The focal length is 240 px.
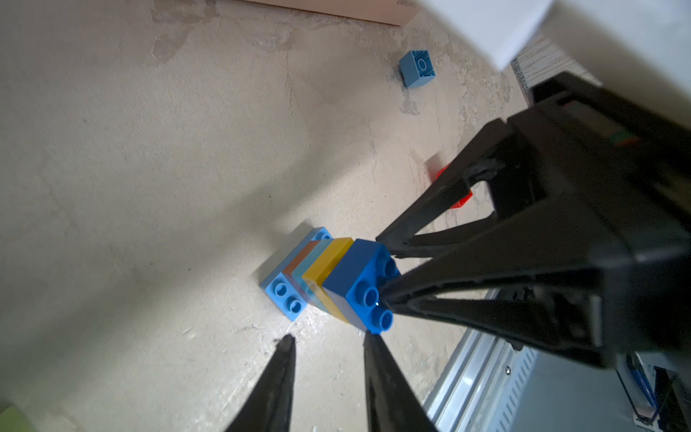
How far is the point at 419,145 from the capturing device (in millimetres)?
292

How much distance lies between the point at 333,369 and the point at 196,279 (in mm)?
127

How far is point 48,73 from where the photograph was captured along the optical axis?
138 millimetres

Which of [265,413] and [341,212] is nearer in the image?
[265,413]

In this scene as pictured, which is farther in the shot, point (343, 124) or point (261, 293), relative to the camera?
point (343, 124)

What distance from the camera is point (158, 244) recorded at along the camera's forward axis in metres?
0.152

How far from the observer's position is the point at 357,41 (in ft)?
0.857

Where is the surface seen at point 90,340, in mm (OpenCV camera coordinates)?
(-133, 67, 132)

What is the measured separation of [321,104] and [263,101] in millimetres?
55

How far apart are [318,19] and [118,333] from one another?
28.4 cm

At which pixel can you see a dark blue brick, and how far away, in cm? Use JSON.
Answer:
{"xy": [358, 280], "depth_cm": 11.5}

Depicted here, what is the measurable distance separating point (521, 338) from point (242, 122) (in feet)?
0.669

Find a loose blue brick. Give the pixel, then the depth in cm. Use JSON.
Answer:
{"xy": [416, 69], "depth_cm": 27.4}

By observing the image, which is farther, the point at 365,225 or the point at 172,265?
the point at 365,225

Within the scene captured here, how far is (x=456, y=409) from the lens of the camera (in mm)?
264

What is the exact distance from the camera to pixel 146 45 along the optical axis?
164 millimetres

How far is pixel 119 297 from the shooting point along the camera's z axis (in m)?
0.140

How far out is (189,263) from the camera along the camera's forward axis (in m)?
0.159

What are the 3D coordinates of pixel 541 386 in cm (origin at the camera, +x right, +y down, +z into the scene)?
(30.3, 24.1, 35.3)
